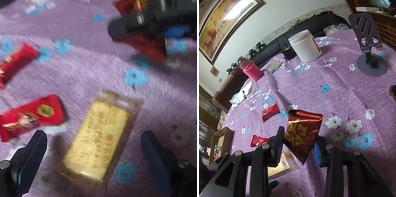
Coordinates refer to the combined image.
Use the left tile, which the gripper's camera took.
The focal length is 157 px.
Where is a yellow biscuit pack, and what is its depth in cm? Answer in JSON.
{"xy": [104, 123], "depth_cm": 12.7}
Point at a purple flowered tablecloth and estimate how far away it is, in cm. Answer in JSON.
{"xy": [160, 85], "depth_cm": 13.9}
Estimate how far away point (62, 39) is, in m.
0.21
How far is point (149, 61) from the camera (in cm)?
17.7
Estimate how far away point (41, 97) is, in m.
0.16
